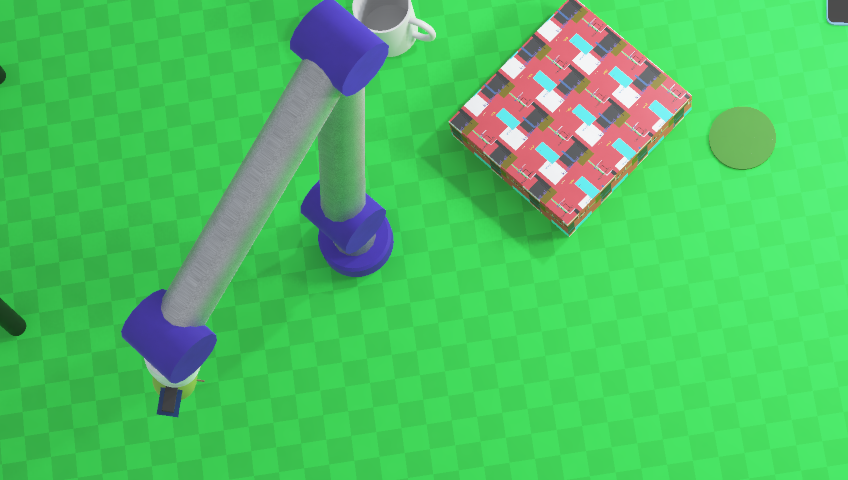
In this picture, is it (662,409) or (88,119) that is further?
(88,119)

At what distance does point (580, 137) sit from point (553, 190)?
0.084m

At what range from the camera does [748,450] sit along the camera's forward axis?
9.791ft

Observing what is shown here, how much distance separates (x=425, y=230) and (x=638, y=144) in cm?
31.9

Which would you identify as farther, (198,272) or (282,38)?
(282,38)

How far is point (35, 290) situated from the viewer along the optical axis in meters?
3.156

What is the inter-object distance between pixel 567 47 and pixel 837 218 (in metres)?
0.439

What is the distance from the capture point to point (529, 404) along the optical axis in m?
3.034

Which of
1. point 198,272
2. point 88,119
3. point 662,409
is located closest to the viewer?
point 198,272

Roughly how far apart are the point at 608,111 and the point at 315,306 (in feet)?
1.594

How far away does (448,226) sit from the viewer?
3.119 meters

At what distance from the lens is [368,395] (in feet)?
10.043

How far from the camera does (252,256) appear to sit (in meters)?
3.136

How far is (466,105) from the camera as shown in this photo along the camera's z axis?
3.105 meters

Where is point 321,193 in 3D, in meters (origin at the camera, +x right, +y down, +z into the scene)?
(-0.133, -0.060, 2.912)

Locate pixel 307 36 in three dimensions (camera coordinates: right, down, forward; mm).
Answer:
(-133, -232, 2559)

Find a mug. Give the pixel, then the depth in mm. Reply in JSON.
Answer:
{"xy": [392, 23], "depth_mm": 3211}

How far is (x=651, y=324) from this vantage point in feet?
10.000
